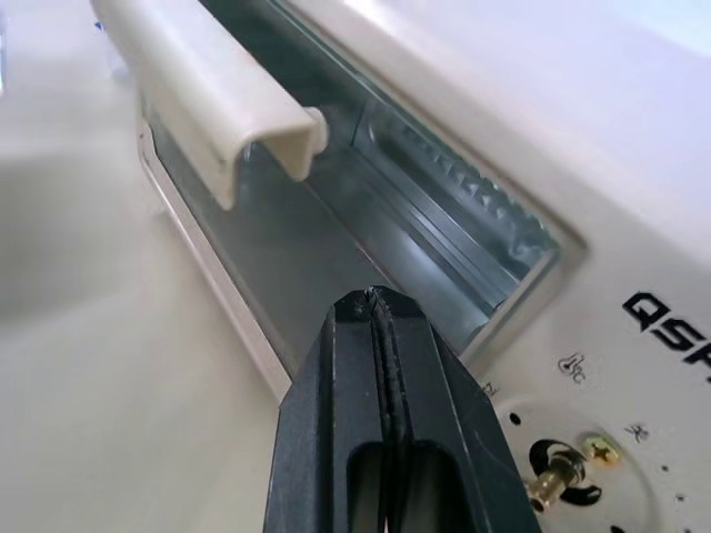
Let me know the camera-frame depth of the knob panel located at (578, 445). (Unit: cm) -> 10.7cm
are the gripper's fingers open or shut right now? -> they're shut, with the two fingers pressed together.
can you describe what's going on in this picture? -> a black gripper is pointing toward a small white toaster oven sitting on a pale surface. the oven has a glass door with a chunky handle, and the control side has printed symbols and a bare metal shaft where a knob might go.
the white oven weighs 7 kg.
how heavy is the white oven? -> 7 kg
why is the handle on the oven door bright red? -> it isn't red, the handle is white or cream.
